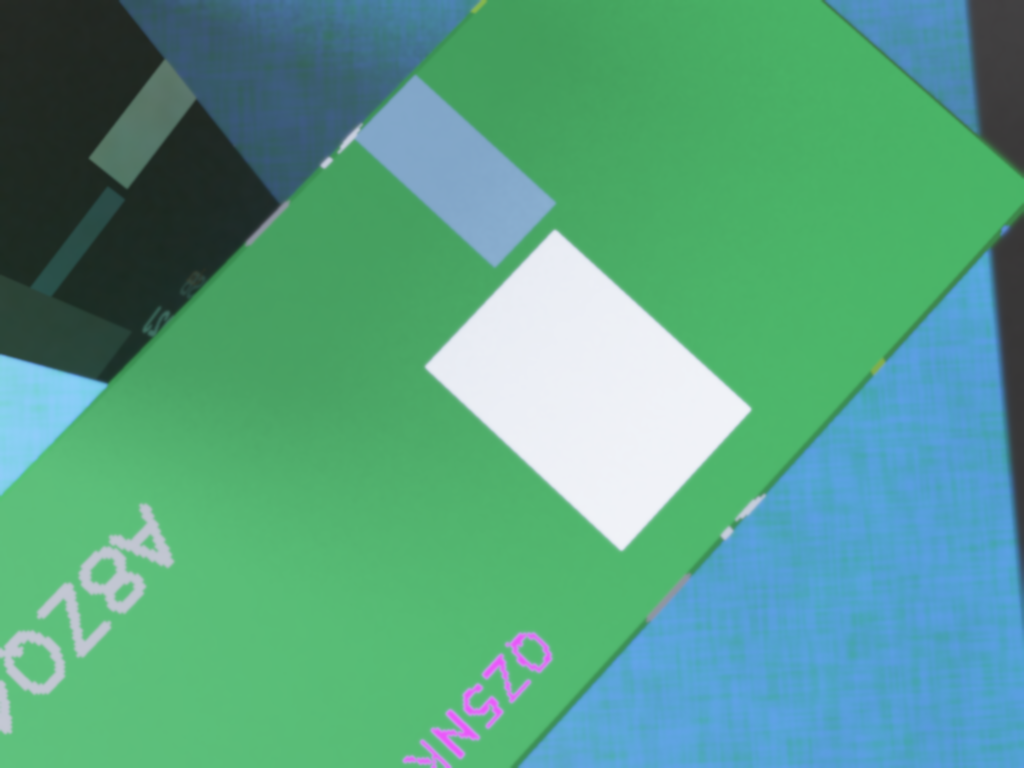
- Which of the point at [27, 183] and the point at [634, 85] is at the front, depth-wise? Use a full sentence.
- In the depth comparison of the point at [27, 183] and the point at [634, 85], the closer one is the point at [634, 85].
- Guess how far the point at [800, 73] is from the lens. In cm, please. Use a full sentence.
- The point at [800, 73] lies at roughly 13.2 cm from the camera.
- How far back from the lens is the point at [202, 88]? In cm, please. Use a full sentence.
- From where the picture was taken, the point at [202, 88] is about 35.4 cm away.
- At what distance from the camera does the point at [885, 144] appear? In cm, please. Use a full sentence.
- Measured from the camera, the point at [885, 144] is 13.1 cm away.
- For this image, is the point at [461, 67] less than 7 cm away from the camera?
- No
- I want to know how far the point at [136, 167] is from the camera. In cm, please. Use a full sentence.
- The estimated depth of the point at [136, 167] from the camera is 22.1 cm.
